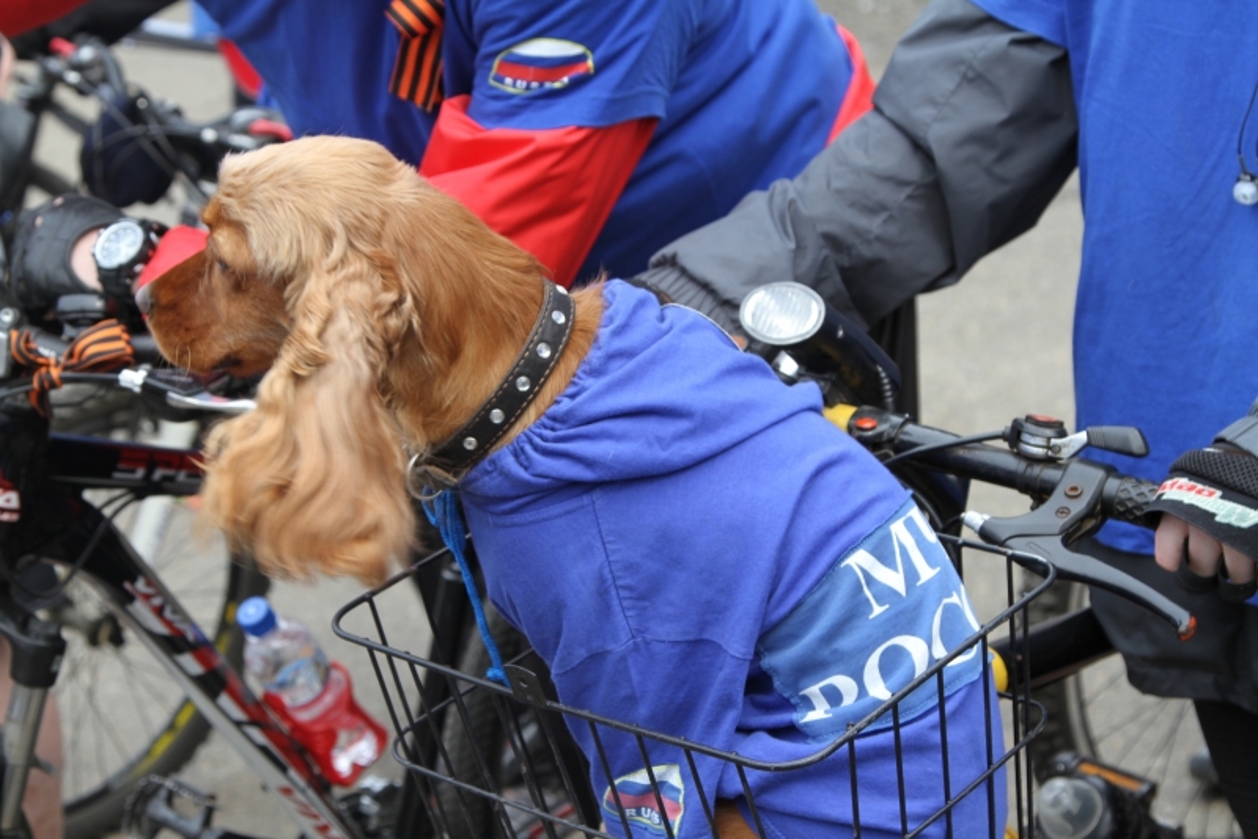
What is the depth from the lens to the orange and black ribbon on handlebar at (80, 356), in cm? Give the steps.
Edge pixels: (15, 361), (132, 347)
Physical size across the line of sight ≈ 8.4 cm
Apparent size = √((132 - 15)² + (361 - 347)²) = 118 px
Focal length ≈ 3040 px
Distance from the camera = focal length × physical size / apparent size = 3040 × 8.4 / 118 = 216.4 cm
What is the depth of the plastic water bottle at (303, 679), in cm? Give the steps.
Edge pixels: (239, 605), (369, 766)
Physical size across the line of sight ≈ 17.4 cm
Apparent size = √((369 - 239)² + (766 - 605)²) = 207 px
Distance from the camera = focal length × physical size / apparent size = 3040 × 17.4 / 207 = 255.5 cm
